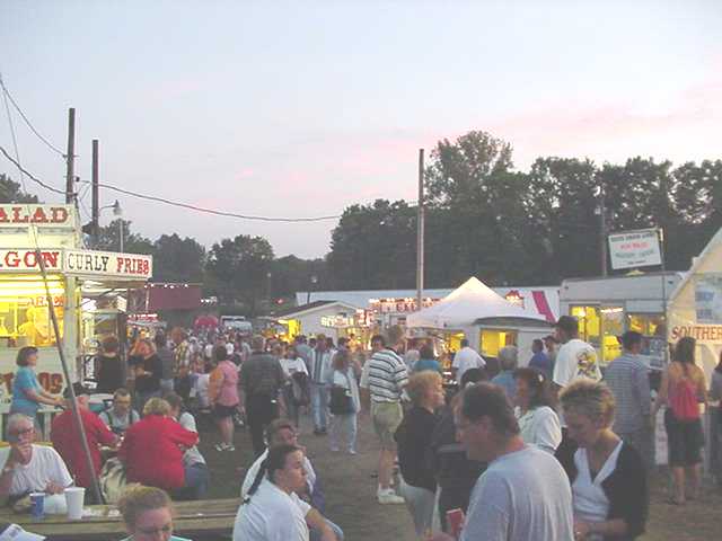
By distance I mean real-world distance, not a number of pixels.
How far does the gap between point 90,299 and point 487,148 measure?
58.9 metres

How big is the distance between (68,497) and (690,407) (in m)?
6.26

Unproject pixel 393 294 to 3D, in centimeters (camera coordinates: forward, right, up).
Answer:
(4666, 177, -133)

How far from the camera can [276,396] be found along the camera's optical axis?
11406mm

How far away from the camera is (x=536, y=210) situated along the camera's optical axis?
60.8 metres

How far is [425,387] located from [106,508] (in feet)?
7.61

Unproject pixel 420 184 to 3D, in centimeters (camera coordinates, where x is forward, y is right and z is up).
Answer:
(2423, 169, 246)

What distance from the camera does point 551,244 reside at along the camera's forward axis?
196 feet

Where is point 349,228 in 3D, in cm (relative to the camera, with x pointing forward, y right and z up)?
(7975, -111, 397)

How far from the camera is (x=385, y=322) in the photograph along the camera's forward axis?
1128 inches

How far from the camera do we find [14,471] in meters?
5.76

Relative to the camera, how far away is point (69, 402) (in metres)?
7.09

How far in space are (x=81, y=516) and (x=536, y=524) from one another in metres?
3.68

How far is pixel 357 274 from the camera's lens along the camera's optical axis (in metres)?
79.4

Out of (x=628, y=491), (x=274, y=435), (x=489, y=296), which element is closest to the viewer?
(x=628, y=491)

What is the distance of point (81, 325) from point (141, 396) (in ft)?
6.90

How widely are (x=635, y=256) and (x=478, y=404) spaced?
11.1m

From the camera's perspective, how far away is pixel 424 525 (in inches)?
232

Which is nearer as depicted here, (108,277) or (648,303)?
(108,277)

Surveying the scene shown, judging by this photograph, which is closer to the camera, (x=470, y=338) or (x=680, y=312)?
(x=680, y=312)

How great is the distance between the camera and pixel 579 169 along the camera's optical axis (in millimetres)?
61094

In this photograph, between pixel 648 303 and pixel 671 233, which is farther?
pixel 671 233

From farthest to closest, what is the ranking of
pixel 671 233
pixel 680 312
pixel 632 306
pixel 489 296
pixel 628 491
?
pixel 671 233 → pixel 489 296 → pixel 632 306 → pixel 680 312 → pixel 628 491
